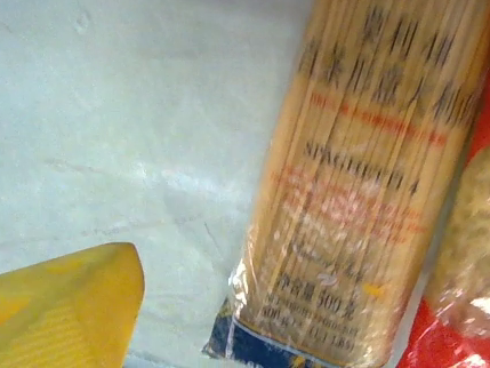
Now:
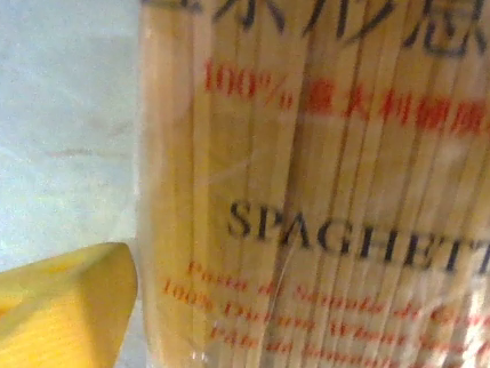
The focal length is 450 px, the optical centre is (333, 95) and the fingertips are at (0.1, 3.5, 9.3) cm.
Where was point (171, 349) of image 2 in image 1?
[263, 201]
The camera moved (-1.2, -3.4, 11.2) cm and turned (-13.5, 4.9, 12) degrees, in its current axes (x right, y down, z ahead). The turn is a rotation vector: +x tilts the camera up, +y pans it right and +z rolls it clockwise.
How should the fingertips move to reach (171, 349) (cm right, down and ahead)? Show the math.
Match in image 1: (263, 201)
Lens distortion: small
With the camera's turn undone = (263, 201) rotated by (13.5, -4.9, -12) degrees = (238, 110)
Parallax in y = 110 - 349 = -239 px
Pixels from centre = 110 - 95 = 15 px
Depth = (focal length * move down - pixels from centre * move ahead) / parallax = (450 * (-3.4) - 15 * 11.2) / (-239) = (-1530 - 168) / (-239) = -1698 / (-239) = 7.1 cm
Right of the camera = (x - centre x) * depth / focal length = (171 - 333) * 7.1 / 450 = -2.6 cm
Down from the camera = (y - centre y) * depth / focal length = (349 - 95) * 7.1 / 450 = 4.0 cm
From the fingertips = (right, down, depth) - fingertips = (-2.6, 4.0, 7.1) - (0.1, 3.5, 9.3) = (-2.7, 0.5, -2.2) cm
Is that point where the fingertips would close? maybe
